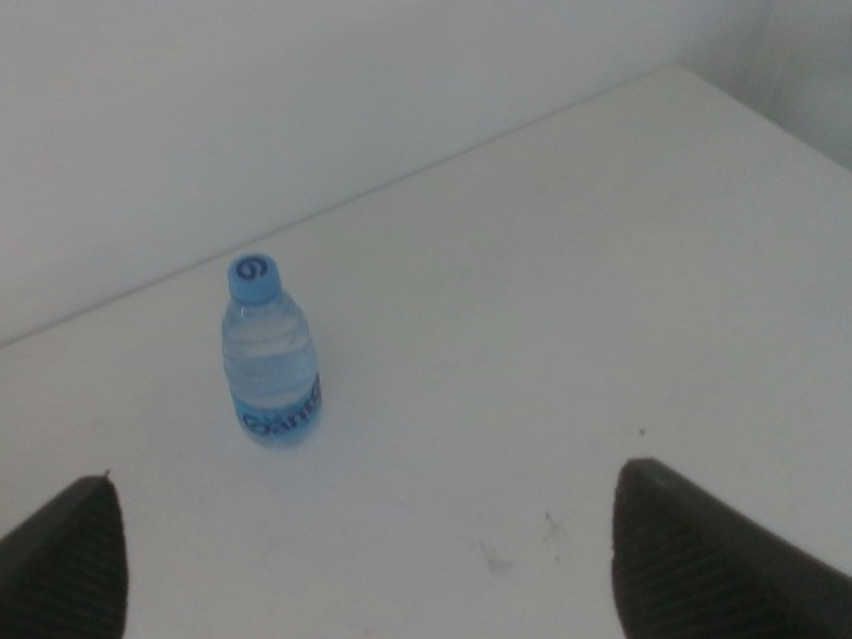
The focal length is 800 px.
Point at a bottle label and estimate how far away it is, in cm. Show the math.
Location: (270, 423)
Edges: (242, 421), (320, 401)
Size in pixels = sqrt((320 - 242)^2 + (421 - 401)^2) = 81 px
Actual size ≈ 5.8 cm
Depth = focal length * actual size / size in pixels = 800 * 5.8 / 81 = 57.3 cm
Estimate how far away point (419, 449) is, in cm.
59.5
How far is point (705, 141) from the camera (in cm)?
79.1
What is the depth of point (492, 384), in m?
0.627
